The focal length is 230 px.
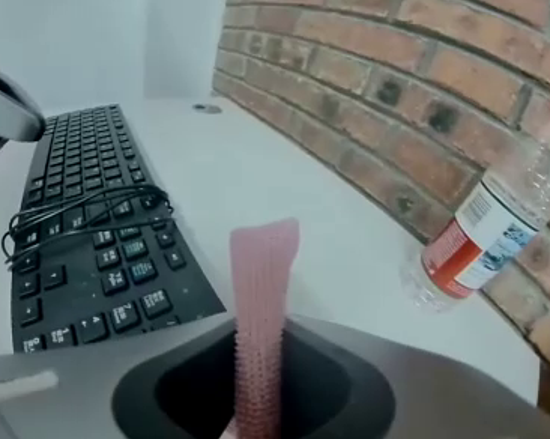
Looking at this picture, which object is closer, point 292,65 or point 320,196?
point 320,196

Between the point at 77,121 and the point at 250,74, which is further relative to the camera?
the point at 250,74

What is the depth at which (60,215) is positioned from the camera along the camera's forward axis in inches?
5.41

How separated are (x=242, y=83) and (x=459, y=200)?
49.5 centimetres

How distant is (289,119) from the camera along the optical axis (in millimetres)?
412

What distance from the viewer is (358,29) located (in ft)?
0.847

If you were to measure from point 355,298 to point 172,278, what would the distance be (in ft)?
0.502

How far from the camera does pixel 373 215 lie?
303mm

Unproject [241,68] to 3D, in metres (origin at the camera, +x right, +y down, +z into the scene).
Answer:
(-0.079, -0.361, 0.472)

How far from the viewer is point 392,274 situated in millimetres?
228

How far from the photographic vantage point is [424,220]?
28.0cm

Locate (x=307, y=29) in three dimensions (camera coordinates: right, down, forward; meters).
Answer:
(0.060, -0.327, 0.317)

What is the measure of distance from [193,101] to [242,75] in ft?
0.442

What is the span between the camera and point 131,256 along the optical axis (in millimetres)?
134

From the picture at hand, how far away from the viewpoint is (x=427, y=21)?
0.191 meters

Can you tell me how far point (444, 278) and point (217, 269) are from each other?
194 mm

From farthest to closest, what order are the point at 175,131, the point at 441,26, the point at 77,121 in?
the point at 175,131 > the point at 77,121 > the point at 441,26

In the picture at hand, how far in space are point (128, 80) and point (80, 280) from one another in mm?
602

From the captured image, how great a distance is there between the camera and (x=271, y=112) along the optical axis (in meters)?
0.443

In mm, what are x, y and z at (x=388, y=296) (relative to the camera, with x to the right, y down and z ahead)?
(110, 76, 204)

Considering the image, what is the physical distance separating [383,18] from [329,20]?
95 millimetres

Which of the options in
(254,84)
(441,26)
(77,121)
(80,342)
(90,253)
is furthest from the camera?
(254,84)

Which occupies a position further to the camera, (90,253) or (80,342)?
(90,253)
